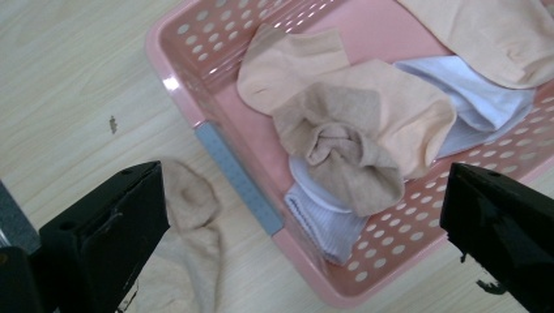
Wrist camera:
what is distance of the rolled tan sock at (346, 157) to the camera 8.1 inches.
How far away does the spot at pixel (444, 298) sit from the point where this was shot? 10.2 inches.
Give the 3D distance separating the spot at pixel (403, 258) and the beige sock at (188, 260). 7.1 inches.
Does the photo show a white sock? Yes or no? Yes.
